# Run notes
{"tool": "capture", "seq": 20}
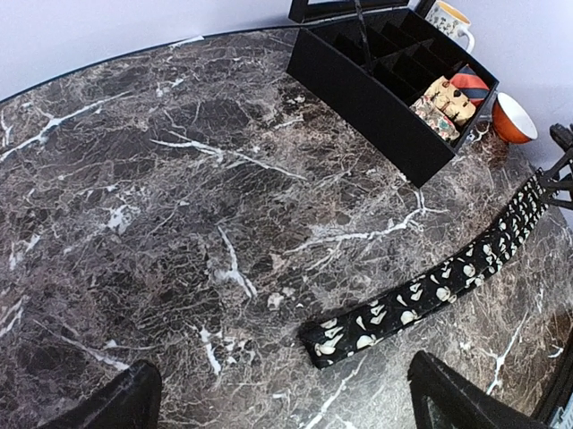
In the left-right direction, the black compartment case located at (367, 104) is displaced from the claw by 10.2 centimeters right.
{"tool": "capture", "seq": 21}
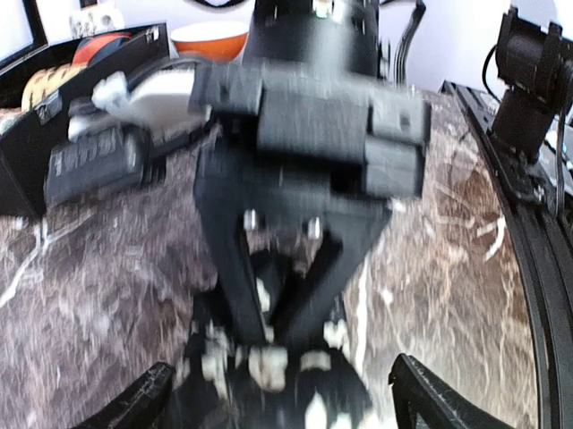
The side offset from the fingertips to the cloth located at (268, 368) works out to 0.6 centimeters left.
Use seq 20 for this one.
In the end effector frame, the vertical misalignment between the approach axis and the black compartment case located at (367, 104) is 7.1 centimeters up.
